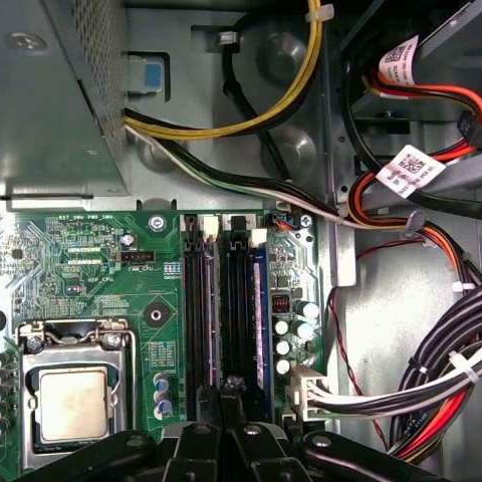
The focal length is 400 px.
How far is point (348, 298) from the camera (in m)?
0.211
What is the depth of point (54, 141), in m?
0.111
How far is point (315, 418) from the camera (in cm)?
16.4
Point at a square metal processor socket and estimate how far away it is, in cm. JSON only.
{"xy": [71, 396], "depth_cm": 17.7}
